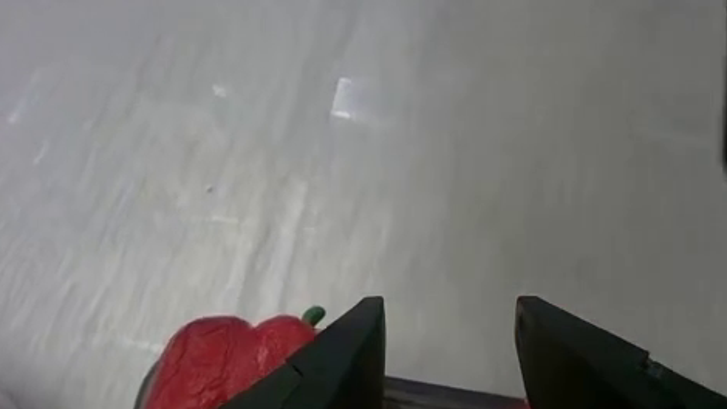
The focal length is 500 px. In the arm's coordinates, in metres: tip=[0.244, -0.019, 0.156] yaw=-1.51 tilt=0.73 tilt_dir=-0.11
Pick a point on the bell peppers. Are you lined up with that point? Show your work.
Bell peppers: pixel (223, 363)
Spot straight below the gripper: (380, 388)
Error right in the image ≈ -0.056 m
Error up in the image ≈ -0.003 m
Image right, in the arm's axes = (cos(yaw), sin(yaw)) = (cos(-1.51), sin(-1.51)) = (0.061, -0.998)
Image up, in the arm's axes = (-sin(yaw), cos(yaw)) = (0.998, 0.061)
Move = error right × image right + error up × image up = -0.056 × (0.061, -0.998) + (-0.003) × (0.998, 0.061) = (-0.006, 0.056) m
Goal = tip + move = (0.244, -0.019) + (-0.006, 0.056) = (0.238, 0.037) m
Distance to move = √((-0.006)² + 0.056²) = 0.056 m
Lined up (within 0.02 m)? 0.056 ≥ 0.02, so no
